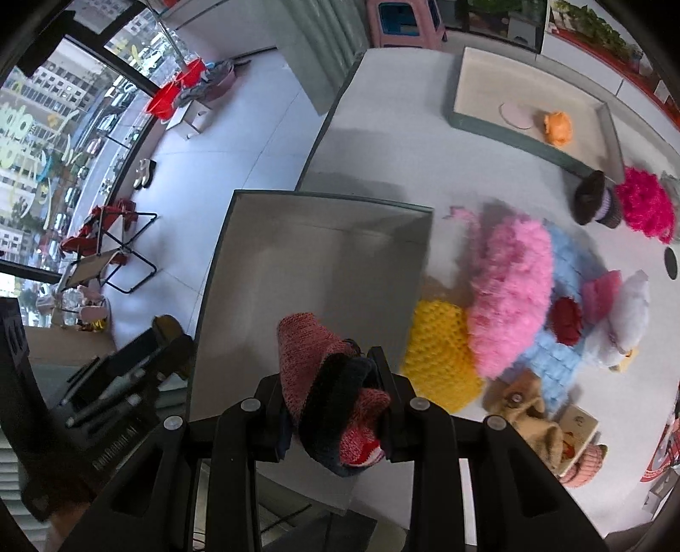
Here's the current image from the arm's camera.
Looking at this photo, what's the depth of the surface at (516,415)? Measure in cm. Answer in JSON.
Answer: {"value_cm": 18.8}
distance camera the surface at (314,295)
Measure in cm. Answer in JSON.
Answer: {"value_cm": 31.3}
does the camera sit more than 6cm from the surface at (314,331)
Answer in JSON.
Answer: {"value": true}
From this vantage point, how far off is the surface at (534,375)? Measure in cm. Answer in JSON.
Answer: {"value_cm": 20.1}
